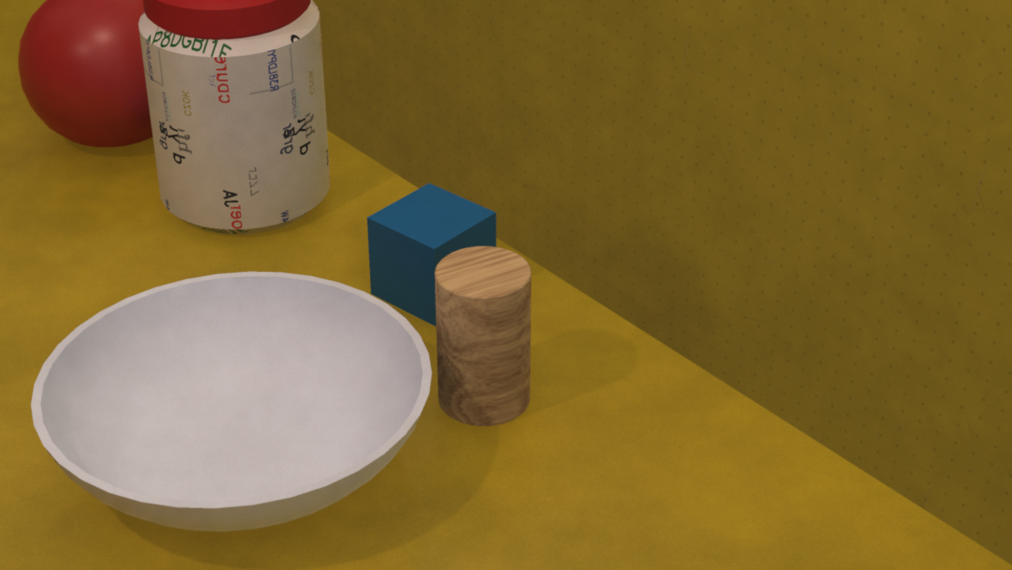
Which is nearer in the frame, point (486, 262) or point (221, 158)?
point (486, 262)

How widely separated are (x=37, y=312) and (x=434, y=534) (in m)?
0.200

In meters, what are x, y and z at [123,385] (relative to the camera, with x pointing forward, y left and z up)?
(0.587, 0.132, -0.034)

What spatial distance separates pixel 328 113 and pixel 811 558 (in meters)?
0.864

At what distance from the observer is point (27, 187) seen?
72.7 centimetres

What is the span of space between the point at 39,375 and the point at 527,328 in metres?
0.162

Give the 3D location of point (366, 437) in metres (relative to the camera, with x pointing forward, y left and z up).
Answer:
(0.570, 0.047, -0.051)

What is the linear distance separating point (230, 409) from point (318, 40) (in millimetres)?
166

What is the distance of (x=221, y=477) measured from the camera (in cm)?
55.9

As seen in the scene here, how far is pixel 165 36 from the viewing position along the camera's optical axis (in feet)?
2.140

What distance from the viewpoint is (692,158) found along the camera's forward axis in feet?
3.321

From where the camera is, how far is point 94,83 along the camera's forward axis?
71.3cm

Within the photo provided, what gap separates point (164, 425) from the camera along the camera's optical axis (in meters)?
0.582

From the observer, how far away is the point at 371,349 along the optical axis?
1.946 feet

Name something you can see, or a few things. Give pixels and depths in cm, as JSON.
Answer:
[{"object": "bowl", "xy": [232, 398], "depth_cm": 59.5}, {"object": "block", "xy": [421, 244], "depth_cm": 62.4}]

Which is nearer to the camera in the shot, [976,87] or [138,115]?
[138,115]

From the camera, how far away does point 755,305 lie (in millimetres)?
1016

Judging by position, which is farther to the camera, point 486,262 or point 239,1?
point 239,1
